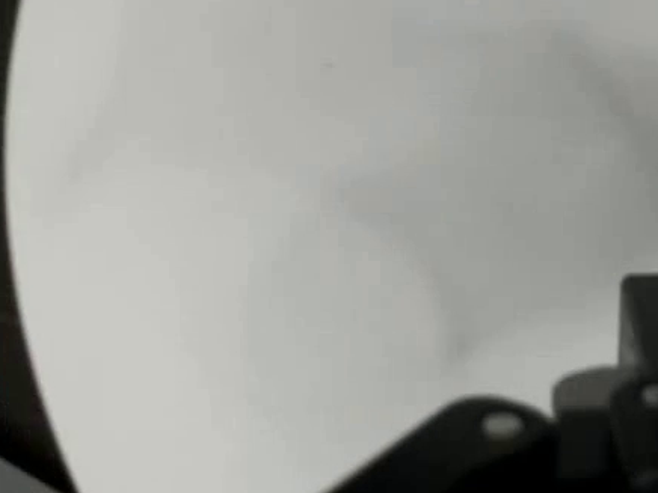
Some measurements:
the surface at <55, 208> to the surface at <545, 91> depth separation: 8 centimeters
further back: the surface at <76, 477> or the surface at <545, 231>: the surface at <76, 477>
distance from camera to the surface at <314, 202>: 38 centimeters
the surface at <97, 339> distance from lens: 43 centimeters
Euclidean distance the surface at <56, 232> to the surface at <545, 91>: 19 centimeters
